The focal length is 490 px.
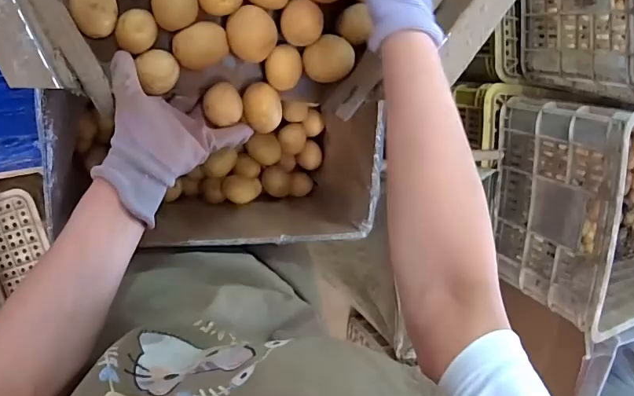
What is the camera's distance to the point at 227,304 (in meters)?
0.386

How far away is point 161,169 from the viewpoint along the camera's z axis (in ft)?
1.252

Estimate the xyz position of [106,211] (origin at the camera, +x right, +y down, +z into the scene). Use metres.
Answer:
(-0.159, 0.009, 0.346)

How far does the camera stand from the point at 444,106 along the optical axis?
336mm

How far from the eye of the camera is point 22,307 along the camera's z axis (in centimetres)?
29.3

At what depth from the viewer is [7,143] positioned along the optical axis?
70.6 cm

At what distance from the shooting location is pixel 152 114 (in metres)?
0.388

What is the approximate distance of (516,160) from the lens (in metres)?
0.852

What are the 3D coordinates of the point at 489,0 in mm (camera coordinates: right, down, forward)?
(165, -180, 404)

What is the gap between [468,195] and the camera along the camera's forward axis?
332 millimetres

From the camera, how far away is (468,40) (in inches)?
16.20

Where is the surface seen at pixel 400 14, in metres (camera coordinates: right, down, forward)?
(0.063, -0.128, 0.323)
